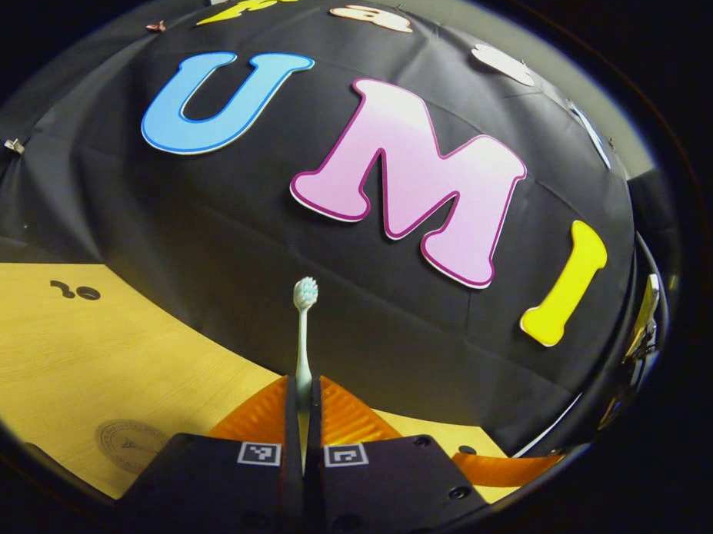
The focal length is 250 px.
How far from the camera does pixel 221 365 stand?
360 mm

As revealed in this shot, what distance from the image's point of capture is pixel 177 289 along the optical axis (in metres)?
0.390

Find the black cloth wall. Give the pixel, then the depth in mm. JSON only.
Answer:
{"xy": [246, 241], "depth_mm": 359}

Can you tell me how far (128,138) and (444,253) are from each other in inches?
26.63

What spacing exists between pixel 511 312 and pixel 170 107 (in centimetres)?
79.8

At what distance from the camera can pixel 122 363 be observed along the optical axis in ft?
0.654

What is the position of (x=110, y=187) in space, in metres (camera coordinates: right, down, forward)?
(-0.518, -0.211, 0.303)

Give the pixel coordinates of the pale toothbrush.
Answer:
(303,335)

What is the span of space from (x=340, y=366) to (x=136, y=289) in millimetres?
489

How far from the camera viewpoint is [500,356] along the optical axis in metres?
0.424

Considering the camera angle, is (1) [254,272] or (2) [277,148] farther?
(1) [254,272]

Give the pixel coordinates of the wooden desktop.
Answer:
[47, 349]

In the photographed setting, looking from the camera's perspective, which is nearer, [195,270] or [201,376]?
[201,376]

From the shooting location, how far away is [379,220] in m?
0.355

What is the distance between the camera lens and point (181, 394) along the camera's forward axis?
228mm

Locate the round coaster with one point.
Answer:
[131, 443]

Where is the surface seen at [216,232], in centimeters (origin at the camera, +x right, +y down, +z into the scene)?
(-22.8, -6.7, 35.5)

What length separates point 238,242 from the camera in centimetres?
36.0

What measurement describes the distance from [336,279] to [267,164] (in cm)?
22.9

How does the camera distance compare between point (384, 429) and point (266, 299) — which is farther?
point (266, 299)

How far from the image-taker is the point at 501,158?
359 millimetres
